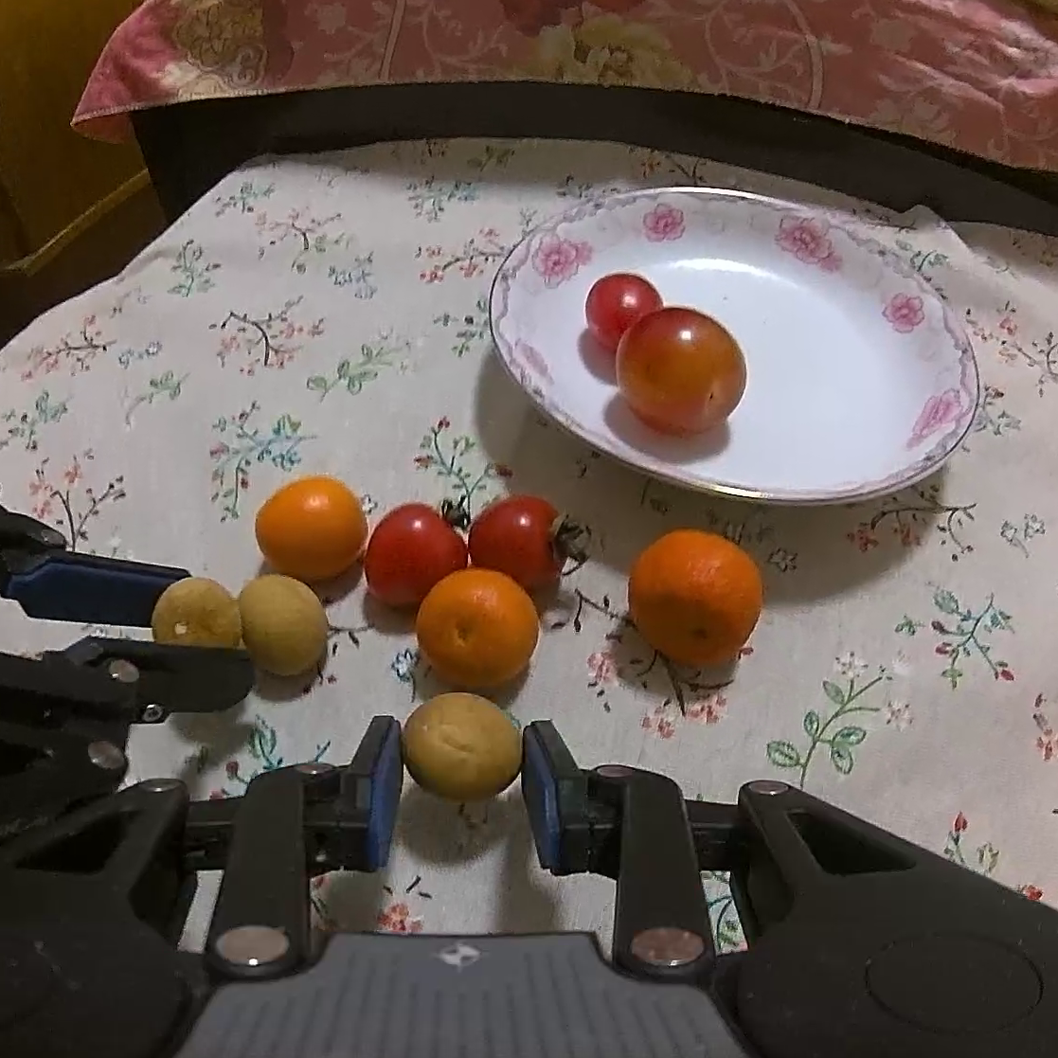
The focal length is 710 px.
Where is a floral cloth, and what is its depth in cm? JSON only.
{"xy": [975, 660], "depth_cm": 17.0}
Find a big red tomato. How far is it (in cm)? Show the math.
Pixel: (412, 549)
Endpoints: (367, 588), (447, 522)
Size in the image = sqrt((447 - 367)**2 + (588 - 522)**2) = 104 px
Physical size ~ 3.0 cm
Depth = focal length * physical size / size in the image = 710 * 3.0 / 104 = 20.5 cm
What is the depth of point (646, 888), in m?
0.068
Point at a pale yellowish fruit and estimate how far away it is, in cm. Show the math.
Pixel: (286, 626)
Endpoints: (279, 574), (290, 676)
Size in the image = sqrt((290 - 279)**2 + (676 - 574)**2) = 103 px
Physical size ~ 2.9 cm
Depth = focal length * physical size / size in the image = 710 * 2.9 / 103 = 20.0 cm
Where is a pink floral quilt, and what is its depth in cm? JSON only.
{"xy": [785, 15], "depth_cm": 24.8}
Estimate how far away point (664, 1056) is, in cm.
4.2
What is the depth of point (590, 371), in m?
0.247
